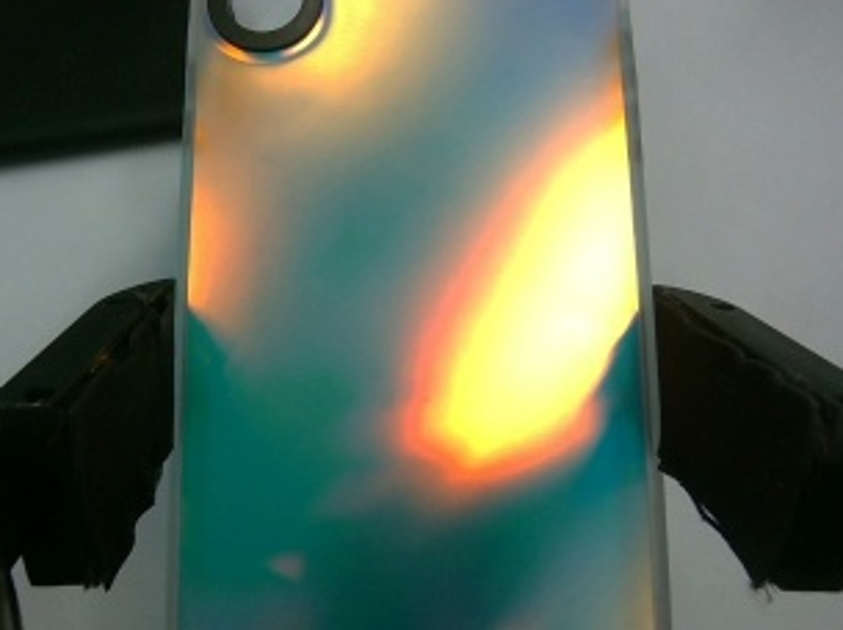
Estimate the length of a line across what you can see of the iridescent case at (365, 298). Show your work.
True size ≈ 6.3 cm
Endpoints: (186, 298), (645, 298)
Size in pixels = 645 - 186 = 459 px
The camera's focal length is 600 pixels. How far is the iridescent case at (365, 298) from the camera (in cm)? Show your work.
Depth = focal length * true size / size in pixels = 600 * 6.3 / 459 = 8.2 cm
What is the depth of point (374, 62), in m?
0.087
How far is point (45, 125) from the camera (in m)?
0.149
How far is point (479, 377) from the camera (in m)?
0.080
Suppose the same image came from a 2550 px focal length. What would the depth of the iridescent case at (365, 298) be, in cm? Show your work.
Depth = focal length * true size / size in pixels = 2550 * 6.3 / 459 = 35.0 cm
